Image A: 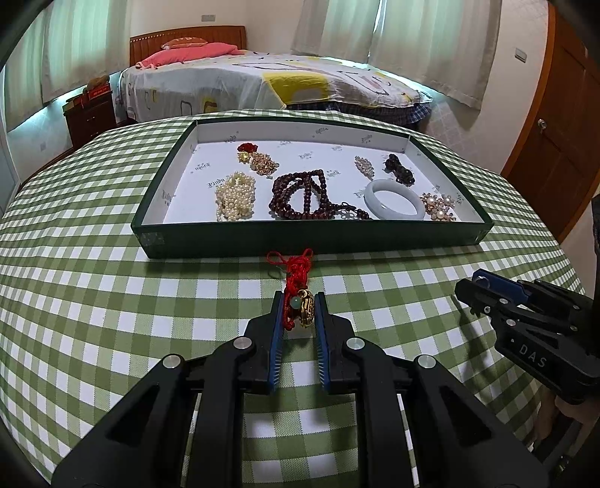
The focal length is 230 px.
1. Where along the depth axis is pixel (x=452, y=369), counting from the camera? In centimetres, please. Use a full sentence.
Seen from the camera, pixel (x=452, y=369) lies at a depth of 11.8cm.
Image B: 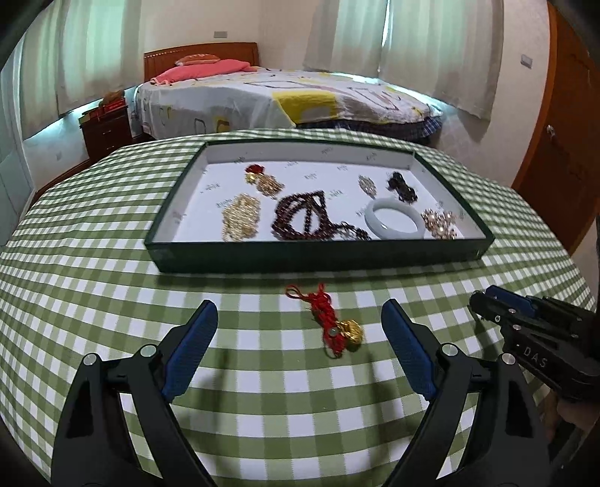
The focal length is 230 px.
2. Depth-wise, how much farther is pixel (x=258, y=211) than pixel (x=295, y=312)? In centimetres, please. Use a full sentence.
The distance from the camera to pixel (x=258, y=211) exceeds that to pixel (x=295, y=312) by 6.8cm.
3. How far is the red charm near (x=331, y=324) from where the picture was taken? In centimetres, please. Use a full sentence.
Looking through the camera, the red charm near (x=331, y=324) is about 14.1cm away.
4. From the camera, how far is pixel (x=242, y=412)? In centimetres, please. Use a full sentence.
The picture puts pixel (x=242, y=412) at a depth of 10.3cm.
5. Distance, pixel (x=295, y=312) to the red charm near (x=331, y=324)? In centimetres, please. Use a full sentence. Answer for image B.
The vector from pixel (x=295, y=312) to the red charm near (x=331, y=324) has a length of 2.9cm.
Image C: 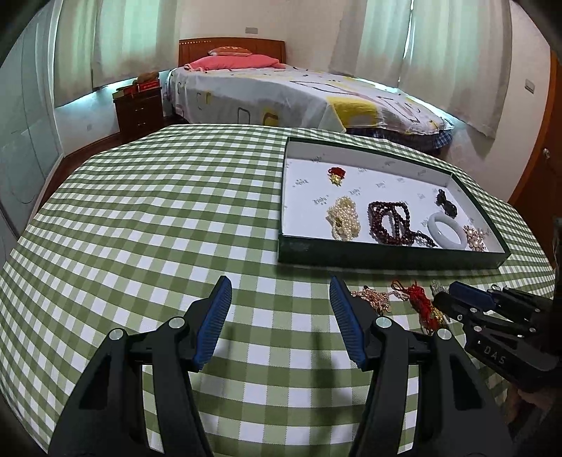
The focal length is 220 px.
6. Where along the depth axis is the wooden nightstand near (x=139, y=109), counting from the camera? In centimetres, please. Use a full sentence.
Looking through the camera, the wooden nightstand near (x=139, y=109) is about 141.8cm away.
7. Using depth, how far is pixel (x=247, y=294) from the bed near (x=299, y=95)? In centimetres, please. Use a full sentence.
The segment joining pixel (x=247, y=294) and the bed near (x=299, y=95) has a length of 57.0cm.
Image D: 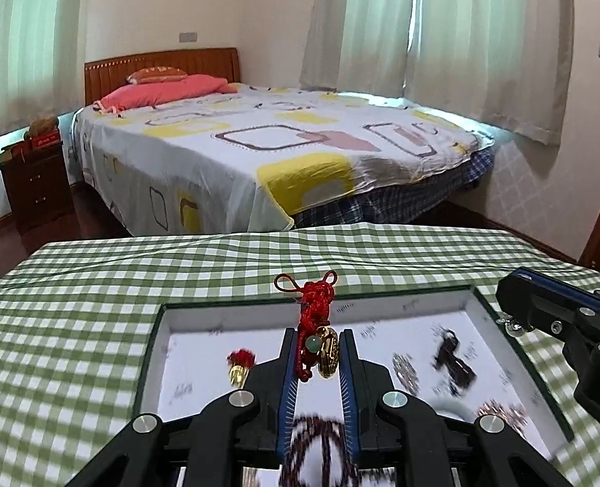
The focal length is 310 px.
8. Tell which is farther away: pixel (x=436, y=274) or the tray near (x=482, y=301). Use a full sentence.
Between the tray near (x=482, y=301) and pixel (x=436, y=274), the one that lies farther from the camera is pixel (x=436, y=274).
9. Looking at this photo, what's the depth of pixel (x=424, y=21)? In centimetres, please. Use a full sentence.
The camera sees pixel (x=424, y=21) at a depth of 130.1cm.
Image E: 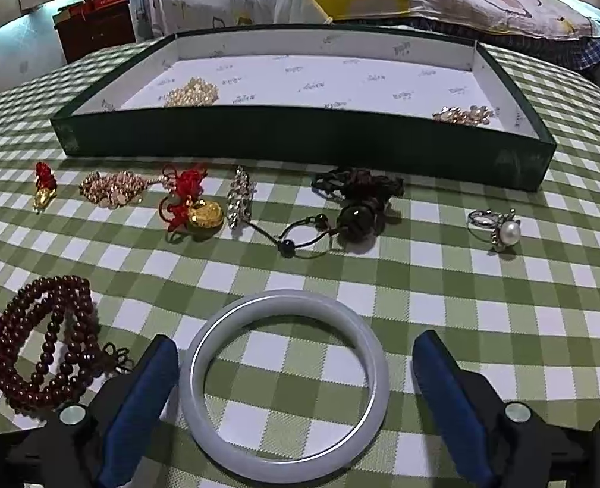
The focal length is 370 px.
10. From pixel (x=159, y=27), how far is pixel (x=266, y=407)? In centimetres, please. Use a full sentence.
The Euclidean distance from pixel (x=159, y=27) to pixel (x=266, y=407) measures 197.3cm.
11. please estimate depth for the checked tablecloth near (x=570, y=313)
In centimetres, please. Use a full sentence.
The checked tablecloth near (x=570, y=313) is at a depth of 12.7cm.
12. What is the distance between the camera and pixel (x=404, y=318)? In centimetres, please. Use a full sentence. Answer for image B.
The range from the camera to pixel (x=404, y=318) is 9.2cm.
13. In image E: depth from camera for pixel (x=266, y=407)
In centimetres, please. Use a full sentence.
Measured from the camera, pixel (x=266, y=407) is 11.2cm away.
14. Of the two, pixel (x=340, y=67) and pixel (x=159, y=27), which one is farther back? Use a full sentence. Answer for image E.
Of the two, pixel (x=340, y=67) and pixel (x=159, y=27), the farther is pixel (x=159, y=27).
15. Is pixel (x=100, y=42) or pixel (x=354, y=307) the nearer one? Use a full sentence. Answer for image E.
Of pixel (x=100, y=42) and pixel (x=354, y=307), nearest the camera position is pixel (x=354, y=307).
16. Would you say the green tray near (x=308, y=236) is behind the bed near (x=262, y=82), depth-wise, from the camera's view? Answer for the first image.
no
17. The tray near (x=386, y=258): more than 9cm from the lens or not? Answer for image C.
yes
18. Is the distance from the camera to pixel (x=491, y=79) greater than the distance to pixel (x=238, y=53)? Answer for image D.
no
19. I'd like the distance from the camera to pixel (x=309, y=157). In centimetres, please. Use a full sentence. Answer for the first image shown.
The scene depth at pixel (x=309, y=157) is 27.7cm.
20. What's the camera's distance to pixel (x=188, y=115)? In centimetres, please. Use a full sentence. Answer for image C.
Relative to the camera, pixel (x=188, y=115) sits at a depth of 133.5cm.
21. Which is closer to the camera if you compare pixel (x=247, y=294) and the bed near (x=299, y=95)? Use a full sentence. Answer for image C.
Comparing pixel (x=247, y=294) with the bed near (x=299, y=95), the nearer to the camera is pixel (x=247, y=294).
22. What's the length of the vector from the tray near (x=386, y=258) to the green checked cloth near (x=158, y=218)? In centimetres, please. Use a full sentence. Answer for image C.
The direct distance between the tray near (x=386, y=258) and the green checked cloth near (x=158, y=218) works out to 23.8cm.
